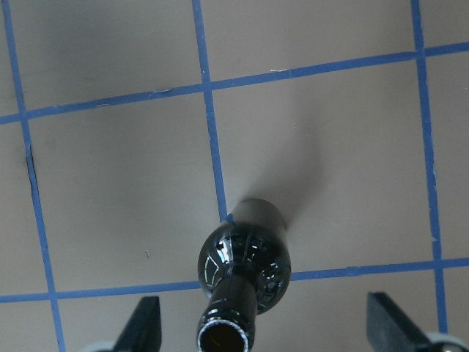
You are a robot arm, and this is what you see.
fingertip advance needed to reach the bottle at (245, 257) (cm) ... 7
